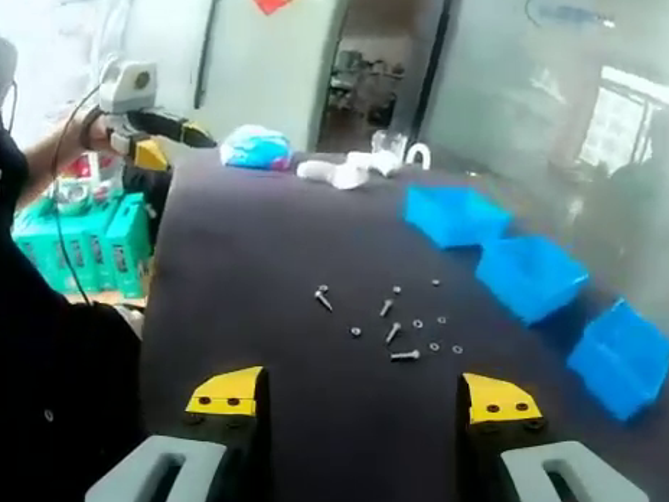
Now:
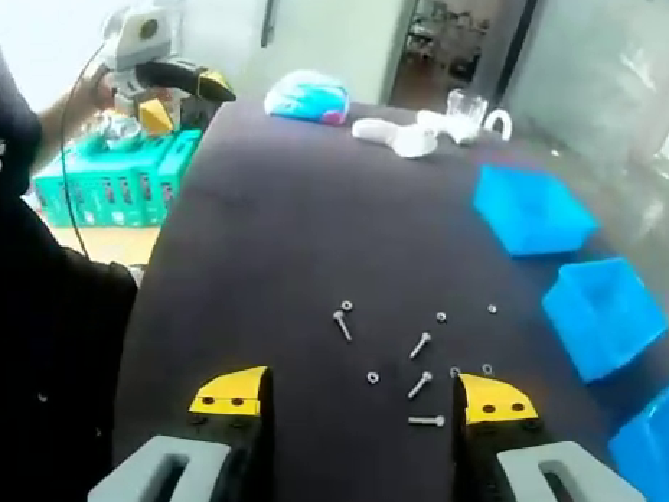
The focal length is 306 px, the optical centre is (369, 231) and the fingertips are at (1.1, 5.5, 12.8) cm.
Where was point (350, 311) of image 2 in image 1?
[327, 291]
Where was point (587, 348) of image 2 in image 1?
[522, 298]
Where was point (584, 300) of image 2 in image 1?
[511, 266]
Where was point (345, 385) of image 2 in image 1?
[332, 346]
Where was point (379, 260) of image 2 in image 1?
[340, 259]
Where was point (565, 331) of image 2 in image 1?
[500, 290]
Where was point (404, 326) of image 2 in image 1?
[370, 298]
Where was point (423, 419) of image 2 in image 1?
[402, 354]
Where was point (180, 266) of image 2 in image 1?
[177, 289]
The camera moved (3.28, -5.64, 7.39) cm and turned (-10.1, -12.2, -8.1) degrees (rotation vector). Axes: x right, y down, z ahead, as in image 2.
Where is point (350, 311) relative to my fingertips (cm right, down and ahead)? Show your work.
Same point in image 1: (327, 291)
Lens distortion: small
With the camera's turn undone = (327, 291) rotated by (10.1, 12.2, 8.1) degrees = (389, 234)
Shift in y = 234 − 311 = -77 px
Pixels from centre = 234 − 231 = 3 px
Depth = (focal length × move down − pixels from centre × move ahead) ÷ shift = (306 × (-5.64) − 3 × 7.39) ÷ (-77) = (-1725.84 − 22.17) ÷ (-77) = -1748.01 ÷ (-77) = 22.7 cm
Right of the camera ≈ -1.4 cm
Down from the camera ≈ 6.1 cm
Offset = (right, down, depth) − fingertips = (-1.4, 6.1, 22.7) − (1.1, 5.5, 12.8) = (-2.5, 0.6, 9.9) cm
If I closed now, would that point be between the fingertips? no
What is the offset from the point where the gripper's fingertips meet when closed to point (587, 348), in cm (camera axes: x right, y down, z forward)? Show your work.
Same point in image 1: (522, 298)
Lens distortion: too large to triangulate
Depth ≈ 21.6 cm
Right of the camera ≈ 20.3 cm
Down from the camera ≈ 10.9 cm
Offset = (right, down, depth) − fingertips = (20.3, 10.9, 21.6) − (1.1, 5.5, 12.8) = (19.2, 5.4, 8.8) cm
If I closed now, would that point be between the fingertips? no
